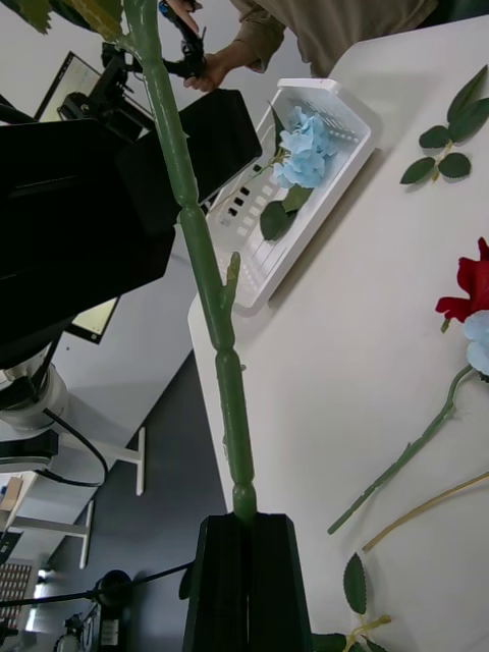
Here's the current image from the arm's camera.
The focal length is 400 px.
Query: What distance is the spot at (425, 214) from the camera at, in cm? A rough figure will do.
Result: It's about 47 cm away.
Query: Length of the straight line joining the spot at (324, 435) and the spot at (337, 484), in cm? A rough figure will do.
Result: 6 cm or so.
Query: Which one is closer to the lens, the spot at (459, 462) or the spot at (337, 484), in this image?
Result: The spot at (459, 462) is the nearer one.
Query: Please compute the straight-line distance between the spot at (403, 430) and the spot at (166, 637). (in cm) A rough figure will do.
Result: Roughly 214 cm.
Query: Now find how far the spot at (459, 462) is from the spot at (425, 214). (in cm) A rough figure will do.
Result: Straight line: 29 cm.
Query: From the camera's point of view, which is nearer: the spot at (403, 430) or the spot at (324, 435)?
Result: The spot at (403, 430), I think.
